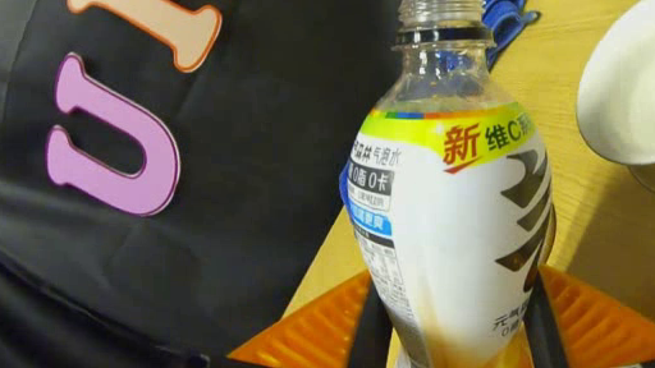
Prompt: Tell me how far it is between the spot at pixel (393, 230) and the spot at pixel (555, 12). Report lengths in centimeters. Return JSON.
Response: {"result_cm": 32.4}

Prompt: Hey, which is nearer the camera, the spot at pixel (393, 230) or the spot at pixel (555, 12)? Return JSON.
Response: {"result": "spot at pixel (393, 230)"}

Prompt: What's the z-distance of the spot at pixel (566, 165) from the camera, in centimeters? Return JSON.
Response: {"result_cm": 21.6}

